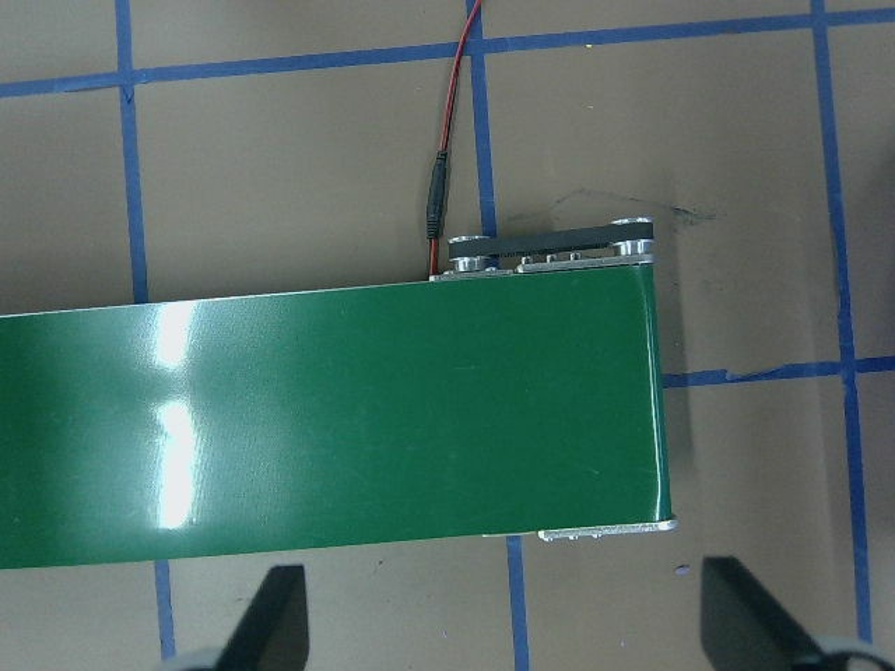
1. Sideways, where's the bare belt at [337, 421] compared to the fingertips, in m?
Left 0.079 meters
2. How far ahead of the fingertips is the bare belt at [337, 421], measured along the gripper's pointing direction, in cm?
Approximately 22.2 centimeters
